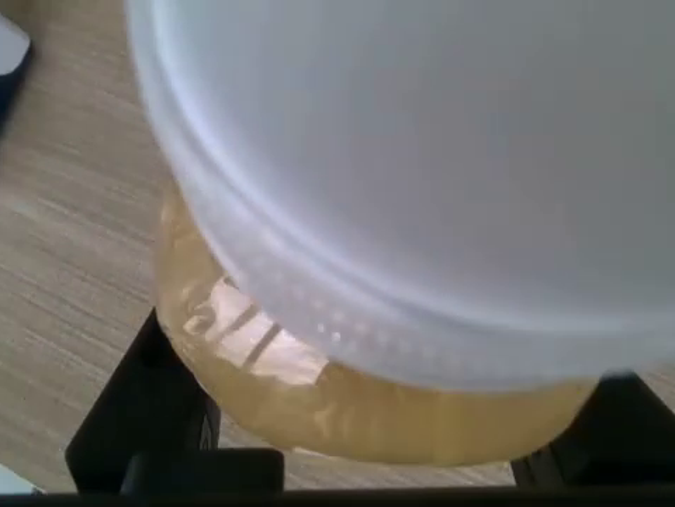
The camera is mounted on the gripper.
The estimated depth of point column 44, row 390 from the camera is 0.230 m.
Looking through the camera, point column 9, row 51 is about 0.235 m away.
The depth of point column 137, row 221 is 0.241 m.
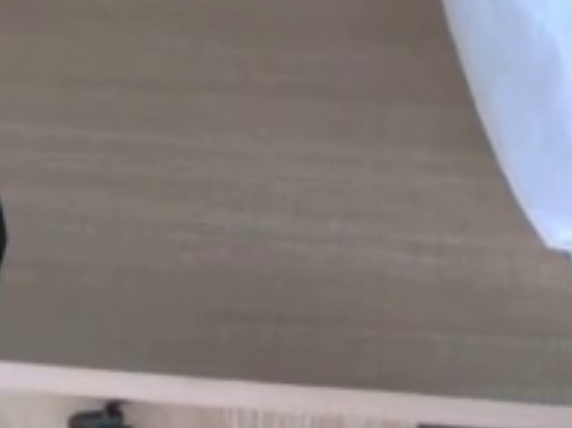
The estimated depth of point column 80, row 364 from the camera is 0.411 m.
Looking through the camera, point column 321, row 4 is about 0.543 m away.
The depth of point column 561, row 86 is 0.361 m.
